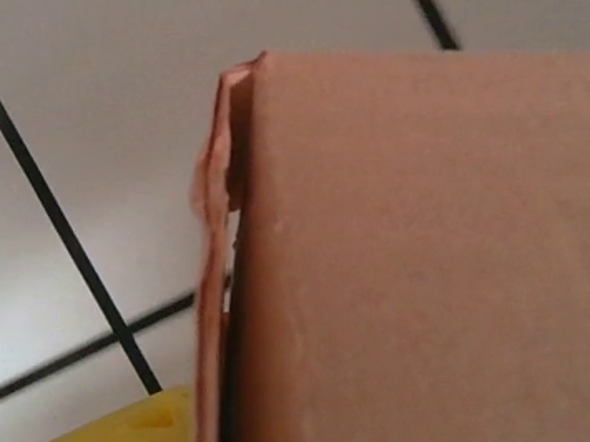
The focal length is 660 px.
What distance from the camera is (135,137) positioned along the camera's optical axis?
15.3cm

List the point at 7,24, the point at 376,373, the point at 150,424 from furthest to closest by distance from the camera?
the point at 7,24
the point at 150,424
the point at 376,373

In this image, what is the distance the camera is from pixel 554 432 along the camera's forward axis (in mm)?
57

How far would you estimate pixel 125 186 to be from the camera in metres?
0.156

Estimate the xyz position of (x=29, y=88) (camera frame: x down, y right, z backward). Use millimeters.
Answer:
(-32, -65, -152)

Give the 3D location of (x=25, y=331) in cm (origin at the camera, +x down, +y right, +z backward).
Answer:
(2.9, -6.9, -16.4)

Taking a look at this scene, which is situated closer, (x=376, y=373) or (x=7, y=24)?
(x=376, y=373)

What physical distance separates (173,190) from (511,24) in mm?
84

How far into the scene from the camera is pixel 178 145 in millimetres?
154

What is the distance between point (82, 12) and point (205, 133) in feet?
0.135

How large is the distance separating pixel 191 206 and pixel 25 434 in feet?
0.254

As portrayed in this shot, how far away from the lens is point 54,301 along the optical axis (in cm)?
16.2

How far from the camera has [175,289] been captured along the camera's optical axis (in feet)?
0.528

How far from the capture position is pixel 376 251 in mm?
63

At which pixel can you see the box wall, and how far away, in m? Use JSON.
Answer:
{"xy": [491, 329], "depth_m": 0.061}

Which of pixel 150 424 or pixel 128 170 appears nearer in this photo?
pixel 150 424

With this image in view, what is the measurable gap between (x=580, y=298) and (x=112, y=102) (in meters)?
0.117

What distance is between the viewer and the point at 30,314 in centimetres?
16.3
